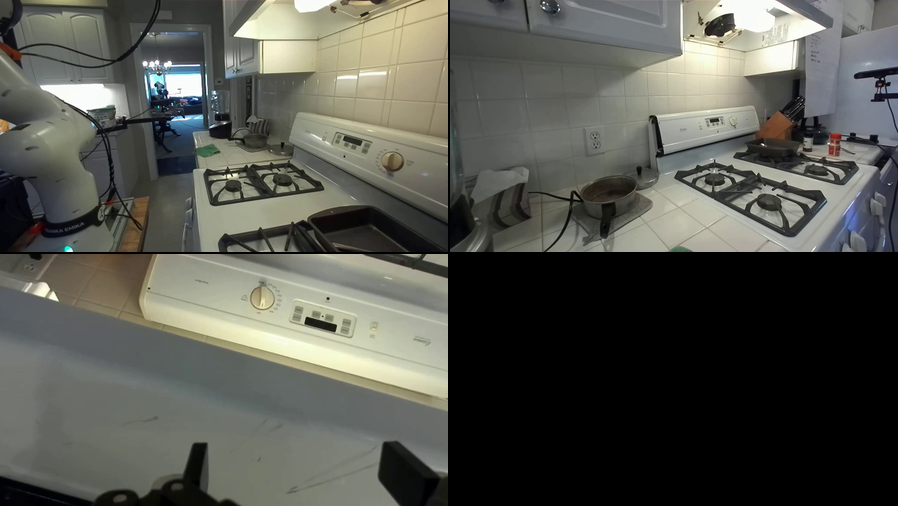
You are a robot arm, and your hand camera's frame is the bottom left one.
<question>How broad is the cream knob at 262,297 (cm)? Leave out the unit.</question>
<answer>6</answer>
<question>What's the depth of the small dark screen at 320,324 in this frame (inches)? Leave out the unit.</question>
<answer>29</answer>
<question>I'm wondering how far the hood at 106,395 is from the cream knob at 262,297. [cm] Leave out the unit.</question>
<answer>60</answer>
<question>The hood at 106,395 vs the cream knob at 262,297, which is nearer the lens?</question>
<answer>hood</answer>
